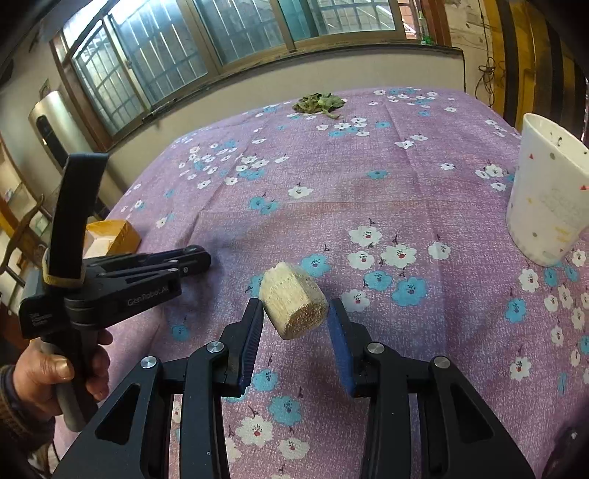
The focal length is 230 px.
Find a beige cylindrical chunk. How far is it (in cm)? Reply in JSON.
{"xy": [295, 305], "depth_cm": 10.5}
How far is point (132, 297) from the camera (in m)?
0.10
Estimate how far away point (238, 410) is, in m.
0.12
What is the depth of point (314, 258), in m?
0.18
